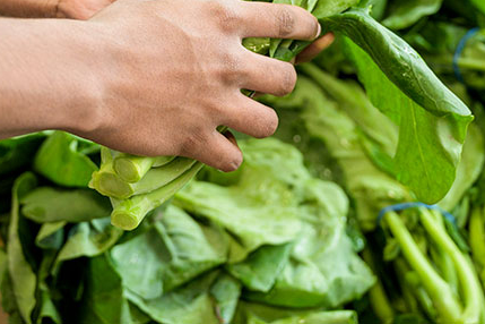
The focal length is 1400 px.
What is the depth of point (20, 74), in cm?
72.7
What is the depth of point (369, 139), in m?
1.092
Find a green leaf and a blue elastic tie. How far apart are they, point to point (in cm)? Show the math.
Green leaf: pixel (409, 109), depth ~ 88.5 cm
Blue elastic tie: pixel (417, 206), depth ~ 105.3 cm
Offset in the image plane ~ 9.2 cm
Depth offset = 105.3 - 88.5 = 16.8 cm
Total distance = sqrt(offset in the image plane**2 + depth offset**2) = sqrt(9.2**2 + 16.8**2) = 19.2 cm
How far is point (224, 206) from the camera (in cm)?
102.4
